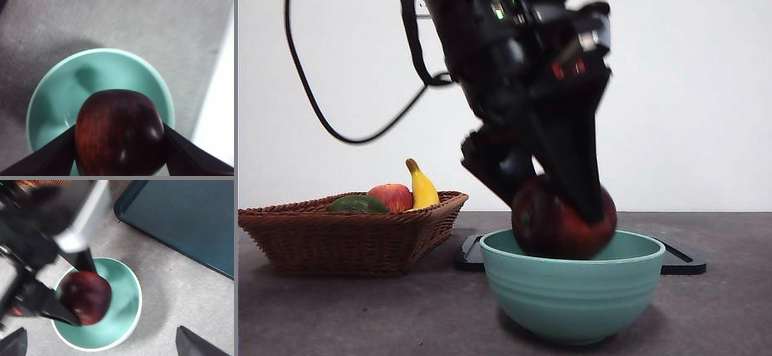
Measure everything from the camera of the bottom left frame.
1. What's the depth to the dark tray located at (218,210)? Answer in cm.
40.1 centimetres
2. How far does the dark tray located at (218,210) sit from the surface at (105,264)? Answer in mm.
183 millimetres
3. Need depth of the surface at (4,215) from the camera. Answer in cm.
20.0 centimetres
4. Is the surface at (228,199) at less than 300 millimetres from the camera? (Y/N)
N
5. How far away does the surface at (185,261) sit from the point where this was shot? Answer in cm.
38.6 centimetres
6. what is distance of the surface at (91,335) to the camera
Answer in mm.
344 millimetres
